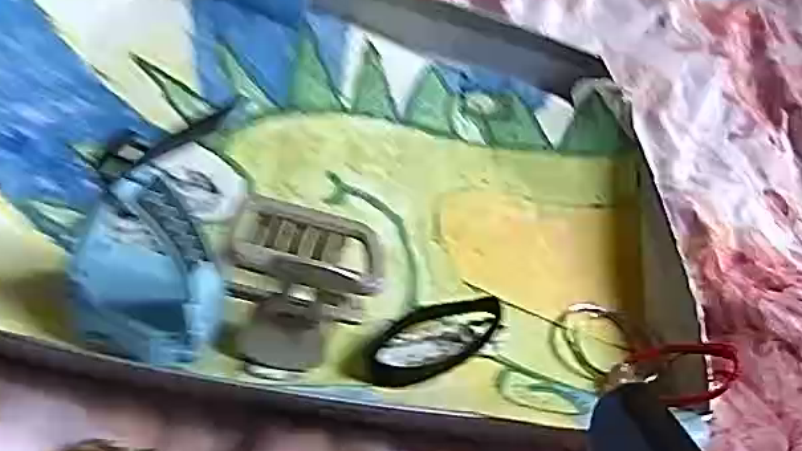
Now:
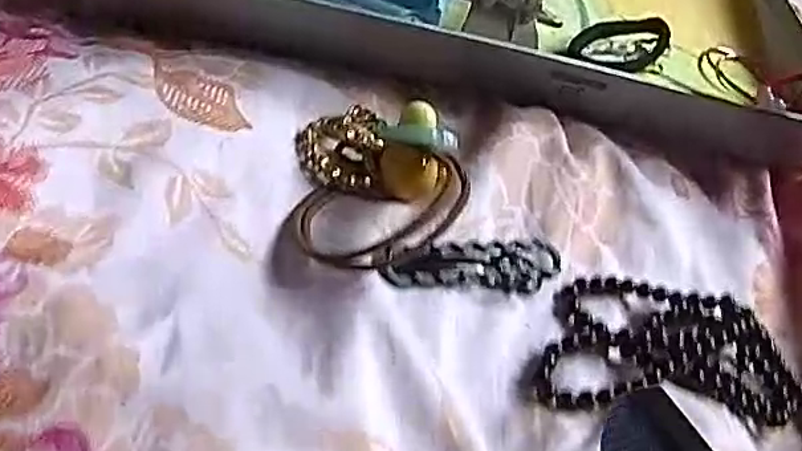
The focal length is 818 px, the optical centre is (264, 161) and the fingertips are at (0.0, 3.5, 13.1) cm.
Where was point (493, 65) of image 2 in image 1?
[249, 398]
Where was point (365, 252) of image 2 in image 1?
out of view
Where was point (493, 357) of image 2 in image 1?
out of view
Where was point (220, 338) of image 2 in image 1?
out of view
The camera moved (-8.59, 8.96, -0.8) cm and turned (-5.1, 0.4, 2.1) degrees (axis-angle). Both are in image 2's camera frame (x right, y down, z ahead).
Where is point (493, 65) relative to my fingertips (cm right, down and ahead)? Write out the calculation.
Match in image 1: (249, 398)
Lens distortion: small
With the camera's turn undone = (249, 398) rotated by (5.1, -0.4, -2.1) degrees = (251, 321)
Shift in y = 321 - 65 = 256 px
Pixels from centre = 321 - 161 = 160 px
Depth = (focal length · move down - pixels from centre · move ahead) / shift = (818 · 8.96 - 160 · (-0.8)) / 256 = (7329.28 - (-128)) / 256 = 7457.28 / 256 = 29.1 cm
Right of the camera ≈ 8.4 cm
Down from the camera ≈ -3.5 cm
Offset = (right, down, depth) - fingertips = (8.4, -3.5, 29.1) - (0.0, 3.5, 13.1) = (8.4, -7.0, 16.0) cm
Would closing now pinch that exact spot? no
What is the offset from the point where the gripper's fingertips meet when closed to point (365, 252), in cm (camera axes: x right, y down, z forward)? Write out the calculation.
Match in image 1: out of view, so can't triangulate
Depth by eye ≈ 22.6 cm
Right of the camera = (x - centre x) · depth / focal length = (365 - 264) · 22.6 / 818 = 2.8 cm
Down from the camera = (y - centre y) · depth / focal length = (252 - 161) · 22.6 / 818 = 2.5 cm
Offset = (right, down, depth) - fingertips = (2.8, 2.5, 22.6) - (0.0, 3.5, 13.1) = (2.8, -1.0, 9.5) cm
Would closing now pinch that exact spot? no
